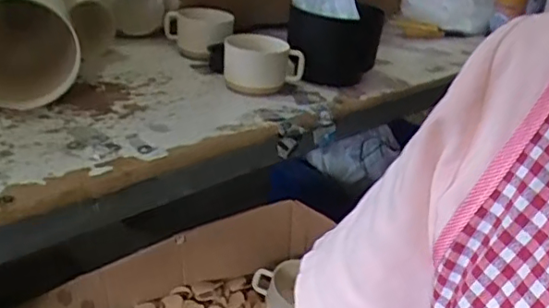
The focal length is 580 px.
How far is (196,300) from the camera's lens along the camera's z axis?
2.511 feet

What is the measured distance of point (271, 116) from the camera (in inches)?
29.38

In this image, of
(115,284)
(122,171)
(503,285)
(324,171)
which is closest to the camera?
(503,285)

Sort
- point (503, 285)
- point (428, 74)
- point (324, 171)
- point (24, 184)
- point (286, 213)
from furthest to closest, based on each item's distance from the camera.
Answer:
point (324, 171), point (428, 74), point (286, 213), point (24, 184), point (503, 285)

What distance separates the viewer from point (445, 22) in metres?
1.314

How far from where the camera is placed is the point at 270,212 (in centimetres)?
82.0

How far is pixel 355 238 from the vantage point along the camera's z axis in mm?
339

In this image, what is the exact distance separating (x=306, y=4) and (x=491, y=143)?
2.165ft

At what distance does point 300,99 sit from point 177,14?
0.937ft

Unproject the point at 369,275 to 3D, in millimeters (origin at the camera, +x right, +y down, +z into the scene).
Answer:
(51, 65, 308)

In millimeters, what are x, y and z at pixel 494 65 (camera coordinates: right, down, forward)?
(98, -40, 258)

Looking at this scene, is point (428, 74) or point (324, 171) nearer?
point (428, 74)

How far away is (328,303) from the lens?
0.343 metres

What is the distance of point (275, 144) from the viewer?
0.714m

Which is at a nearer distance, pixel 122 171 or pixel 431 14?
pixel 122 171

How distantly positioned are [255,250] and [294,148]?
178 mm

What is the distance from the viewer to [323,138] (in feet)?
2.599

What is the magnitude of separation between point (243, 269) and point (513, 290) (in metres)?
0.639

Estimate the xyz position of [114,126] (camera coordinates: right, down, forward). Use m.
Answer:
(-0.187, -0.032, 0.672)

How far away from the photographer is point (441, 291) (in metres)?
0.265

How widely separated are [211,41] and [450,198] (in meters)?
0.727

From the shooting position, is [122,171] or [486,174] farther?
[122,171]

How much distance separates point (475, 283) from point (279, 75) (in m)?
0.658
